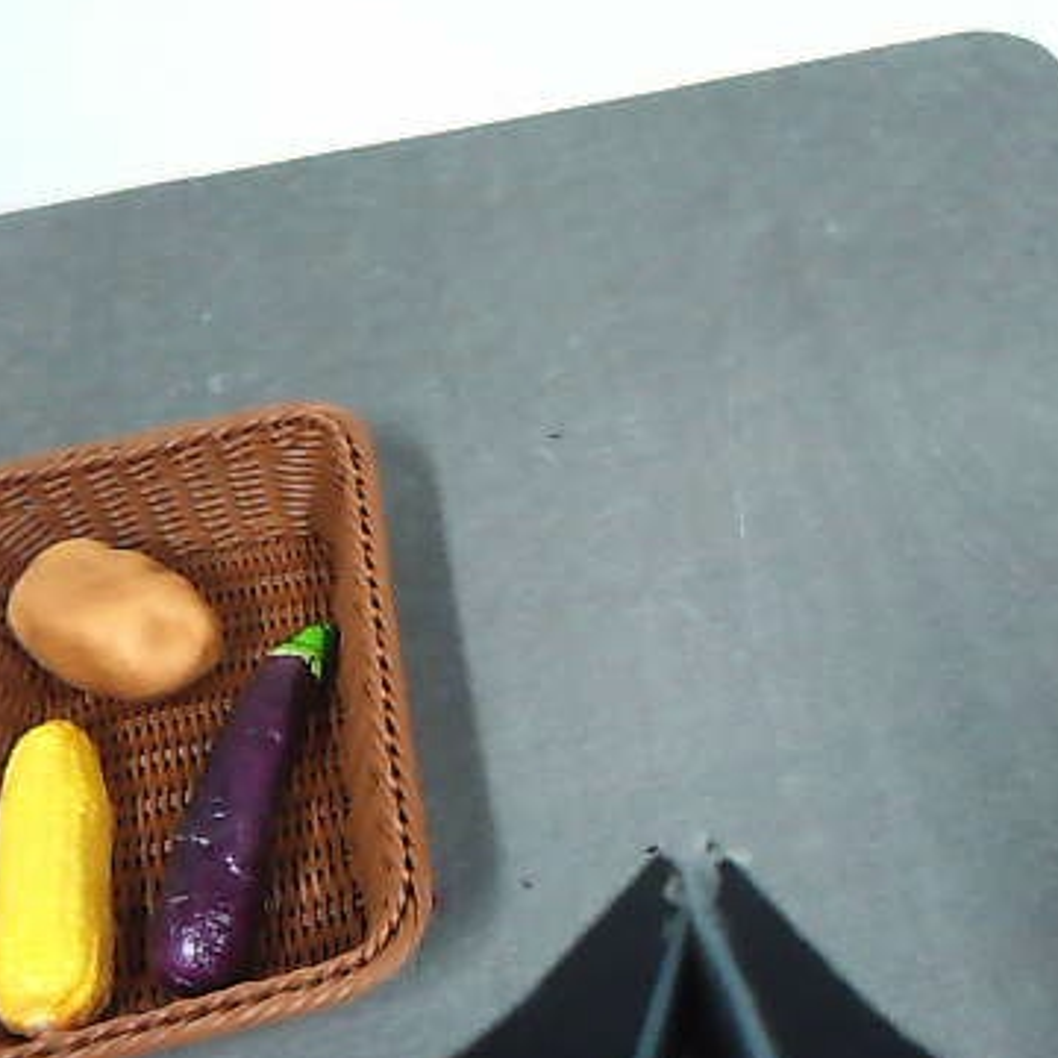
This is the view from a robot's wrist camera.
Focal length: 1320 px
Find the basket at (392,692) in the image. Is the potato to the right or left of it?
A) right
B) left
Answer: B) left
Going by the photo, to move the eggplant to where the yellow vegetable is, would you go right or left?
A) right
B) left
Answer: B) left
Judging by the image, which way, down or up, should the yellow vegetable go to reach the potato?
A) down
B) up
Answer: B) up
Does the width of the potato exceed 3 centimetres?
A) No
B) Yes
Answer: B) Yes
